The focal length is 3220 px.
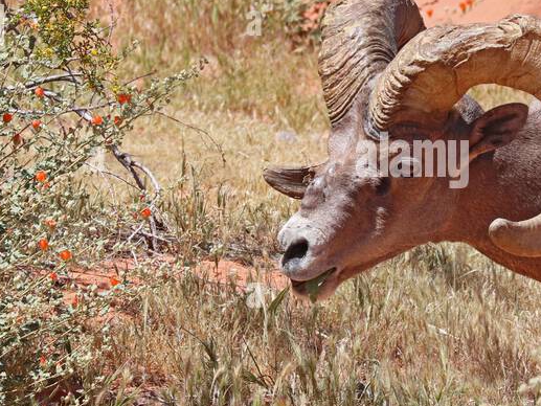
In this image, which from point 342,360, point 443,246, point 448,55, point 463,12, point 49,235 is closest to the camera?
point 448,55

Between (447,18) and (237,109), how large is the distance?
467 cm

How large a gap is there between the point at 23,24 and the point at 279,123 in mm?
11312

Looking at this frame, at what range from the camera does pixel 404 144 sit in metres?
10.0

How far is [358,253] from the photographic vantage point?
1000 cm

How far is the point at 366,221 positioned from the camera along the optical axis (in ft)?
32.7

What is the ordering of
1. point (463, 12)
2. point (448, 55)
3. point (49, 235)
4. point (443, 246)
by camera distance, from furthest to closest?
point (463, 12), point (443, 246), point (49, 235), point (448, 55)

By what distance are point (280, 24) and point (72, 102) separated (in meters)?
15.7

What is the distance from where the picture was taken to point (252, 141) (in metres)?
24.0

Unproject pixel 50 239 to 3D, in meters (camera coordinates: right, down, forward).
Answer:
(-0.85, 0.14, 12.49)

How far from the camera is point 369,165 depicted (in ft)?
32.7

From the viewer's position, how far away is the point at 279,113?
26.4 m

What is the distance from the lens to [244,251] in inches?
703

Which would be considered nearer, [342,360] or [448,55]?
[448,55]

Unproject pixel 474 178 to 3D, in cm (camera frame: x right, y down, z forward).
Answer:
(67, -8, 1052)

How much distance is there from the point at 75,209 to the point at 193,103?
35.5 ft

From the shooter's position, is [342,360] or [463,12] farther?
[463,12]

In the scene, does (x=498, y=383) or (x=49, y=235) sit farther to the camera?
(x=498, y=383)

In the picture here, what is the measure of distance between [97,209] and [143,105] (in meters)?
1.76

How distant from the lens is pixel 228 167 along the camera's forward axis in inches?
861

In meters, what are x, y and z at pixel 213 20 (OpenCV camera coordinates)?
(-0.54, -1.74, 30.70)

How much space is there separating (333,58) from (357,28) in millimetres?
131

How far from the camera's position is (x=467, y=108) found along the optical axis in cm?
1051
